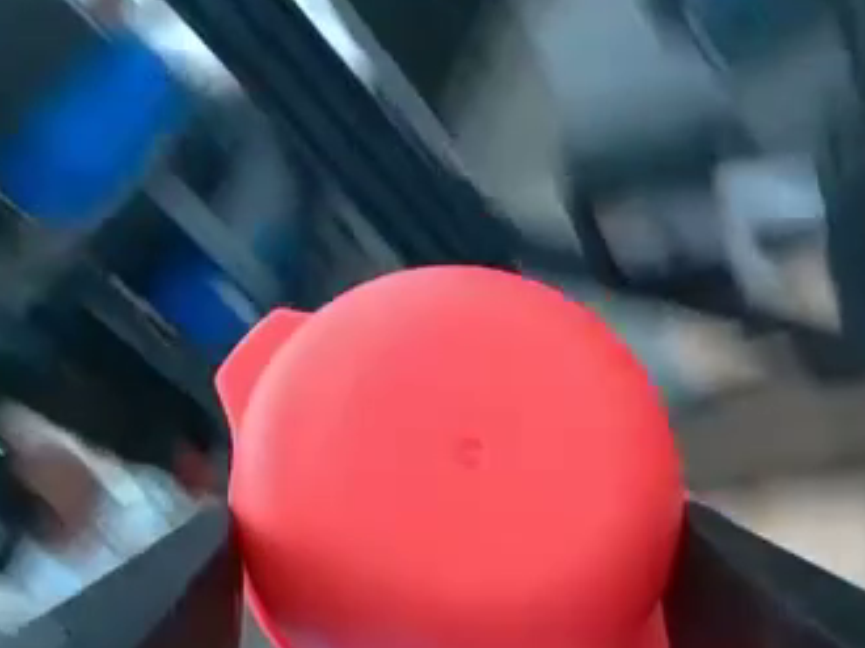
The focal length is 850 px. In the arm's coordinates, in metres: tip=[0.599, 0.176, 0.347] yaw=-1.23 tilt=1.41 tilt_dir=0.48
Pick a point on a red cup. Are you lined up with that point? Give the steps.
Red cup: at (460, 486)
Spot straight below the gripper: (448, 548)
Gap right in the image ≈ 0.011 m
Gap up in the image ≈ -0.008 m (as if seen from straight overhead; perspective puts the point's pixel above the landing spot)
Image right, in the arm's axes = (cos(yaw), sin(yaw)) = (cos(-1.23), sin(-1.23)) = (0.334, -0.942)
Image up, in the arm's axes = (-sin(yaw), cos(yaw)) = (0.942, 0.334)
Move = gap right * image right + gap up * image up = 0.011 * (0.334, -0.942) + (-0.008) * (0.942, 0.334) = (-0.004, -0.013) m
New position = tip + move = (0.599, 0.176) + (-0.004, -0.013) = (0.595, 0.163) m
Distance to move = sqrt((-0.004)^2 + (-0.013)^2) = 0.014 m
Lined up (within 0.02 m)? 0.014 < 0.02, so yes
